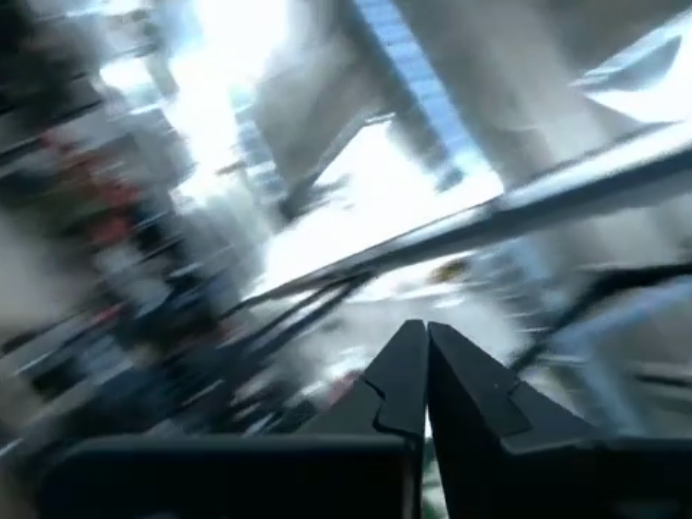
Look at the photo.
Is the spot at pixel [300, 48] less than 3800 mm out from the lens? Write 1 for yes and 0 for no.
1
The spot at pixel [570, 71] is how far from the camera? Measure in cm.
The depth is 204.3 cm.
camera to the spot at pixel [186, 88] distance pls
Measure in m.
It's about 3.220 m away.
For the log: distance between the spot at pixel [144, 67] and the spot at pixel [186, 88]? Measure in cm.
Best guess: 26.8 cm.
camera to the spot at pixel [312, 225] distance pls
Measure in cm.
Around 328.0 cm.
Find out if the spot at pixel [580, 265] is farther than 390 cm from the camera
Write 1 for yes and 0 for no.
0
